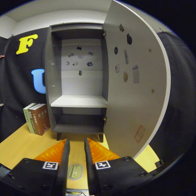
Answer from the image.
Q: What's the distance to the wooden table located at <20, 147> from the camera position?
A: 34.2 centimeters
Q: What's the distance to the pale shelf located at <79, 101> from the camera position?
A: 55.1 centimeters
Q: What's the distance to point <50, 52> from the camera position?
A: 40.6 centimeters
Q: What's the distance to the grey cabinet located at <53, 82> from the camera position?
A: 50.3 centimeters
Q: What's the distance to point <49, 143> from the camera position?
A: 46.5 centimeters
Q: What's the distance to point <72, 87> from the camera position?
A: 71.8 centimeters
